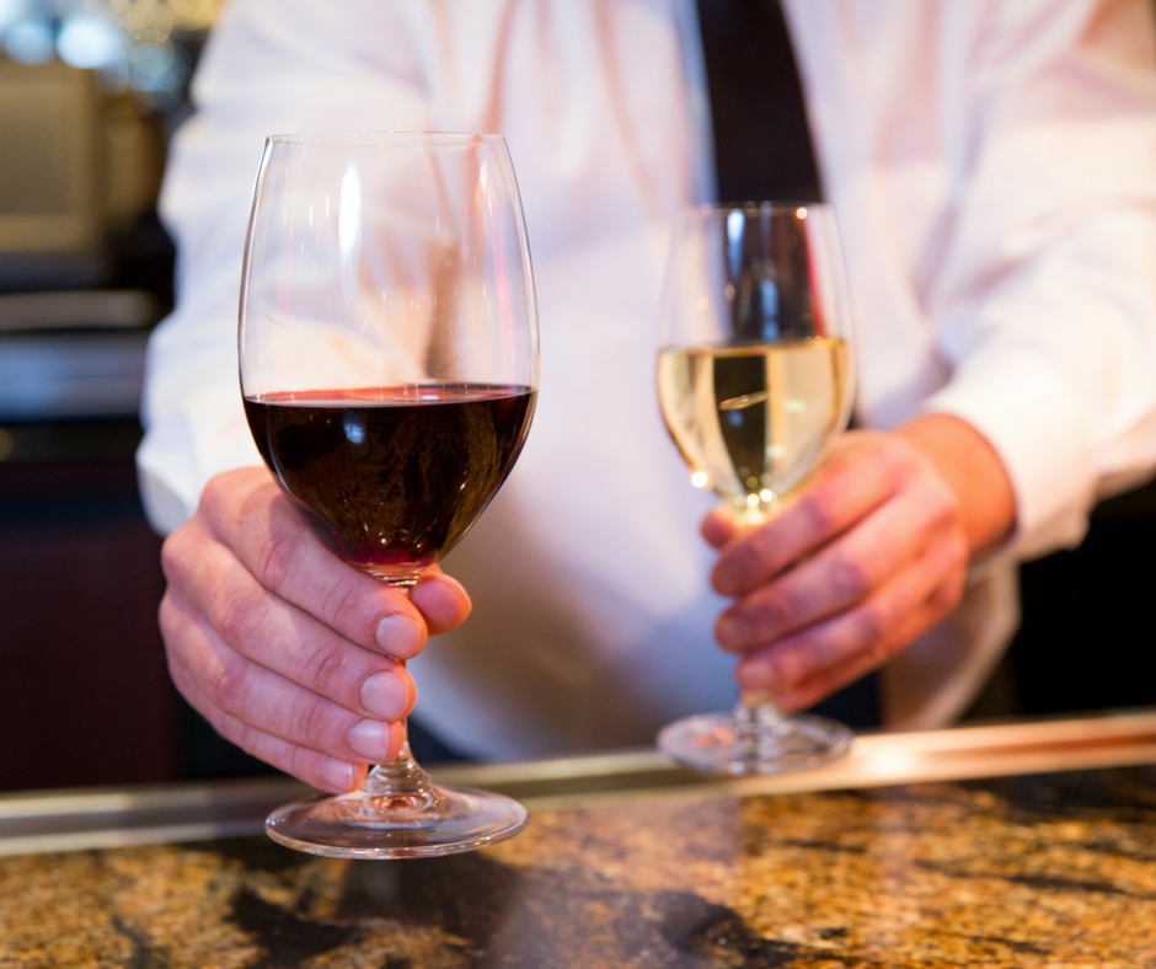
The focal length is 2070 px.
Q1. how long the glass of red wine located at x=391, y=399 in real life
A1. 19.3 centimeters

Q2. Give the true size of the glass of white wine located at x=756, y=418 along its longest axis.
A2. 20.6 centimeters

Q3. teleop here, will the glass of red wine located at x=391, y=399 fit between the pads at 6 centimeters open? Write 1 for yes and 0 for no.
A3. 0

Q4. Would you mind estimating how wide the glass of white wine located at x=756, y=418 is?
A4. 6.6 centimeters

